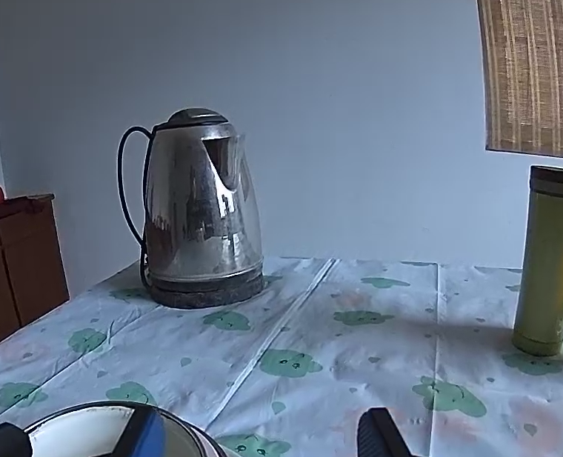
How far does the camera sit from the spot at pixel (62, 68) in m? Reply in plain English.
2.09 meters or so.
need distance the spot at pixel (62, 68) to the spot at pixel (287, 14)
(Unit: m) Reply in plain English.
About 1.21 meters apart.
Which is closer: the spot at pixel (122, 257), the spot at pixel (187, 121)? Reply in plain English.
It looks like the spot at pixel (187, 121) is nearer.
Can you tell how far the spot at pixel (465, 261) is from the camera in m? Reply in plain English.
Around 1.71 meters.
Which is closer: the spot at pixel (182, 381), the spot at pixel (348, 23)? Reply in plain English.
Going with the spot at pixel (182, 381).
please estimate depth for the spot at pixel (287, 14)
(Unit: m) Reply in plain English.
The camera is 1.70 meters from the spot at pixel (287, 14).
